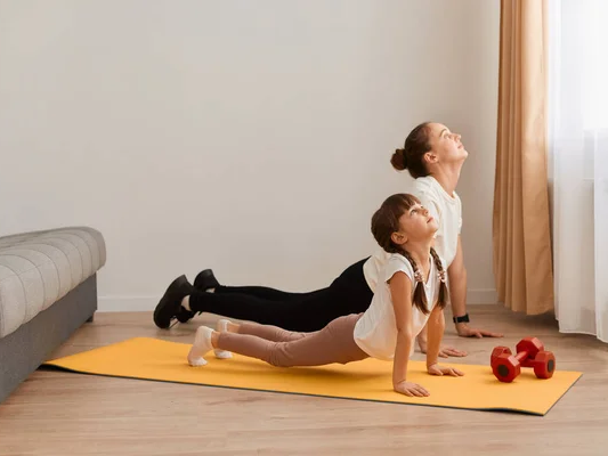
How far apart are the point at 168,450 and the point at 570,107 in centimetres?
187

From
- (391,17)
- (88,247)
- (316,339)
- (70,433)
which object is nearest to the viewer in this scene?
(70,433)

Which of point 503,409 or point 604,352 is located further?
point 604,352

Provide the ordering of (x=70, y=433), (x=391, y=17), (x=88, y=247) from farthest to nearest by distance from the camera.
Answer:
(x=391, y=17) → (x=88, y=247) → (x=70, y=433)

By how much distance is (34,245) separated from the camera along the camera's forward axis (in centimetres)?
273

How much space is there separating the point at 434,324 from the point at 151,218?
5.74ft

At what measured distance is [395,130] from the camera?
387cm

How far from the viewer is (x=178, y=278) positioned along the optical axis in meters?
3.36

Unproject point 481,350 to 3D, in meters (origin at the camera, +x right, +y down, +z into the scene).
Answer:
(0.62, 0.43, 2.93)

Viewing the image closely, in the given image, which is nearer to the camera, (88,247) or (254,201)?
(88,247)

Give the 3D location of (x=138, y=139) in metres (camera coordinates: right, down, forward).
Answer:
(-0.74, -0.40, 3.78)

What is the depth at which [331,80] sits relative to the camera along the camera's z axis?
3837mm

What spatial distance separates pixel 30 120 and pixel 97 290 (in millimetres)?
814

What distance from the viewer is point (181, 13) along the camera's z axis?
12.3 ft

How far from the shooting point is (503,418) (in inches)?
82.9

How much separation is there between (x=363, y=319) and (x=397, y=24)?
6.18ft

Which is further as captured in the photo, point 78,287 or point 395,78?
point 395,78

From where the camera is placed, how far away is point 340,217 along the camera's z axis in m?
3.88

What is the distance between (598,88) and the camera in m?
2.78

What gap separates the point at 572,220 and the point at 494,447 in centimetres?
131

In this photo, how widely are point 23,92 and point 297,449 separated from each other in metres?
2.46

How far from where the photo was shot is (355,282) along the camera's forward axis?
2.86 metres

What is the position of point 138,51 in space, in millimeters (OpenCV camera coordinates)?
(-739, -787, 3753)
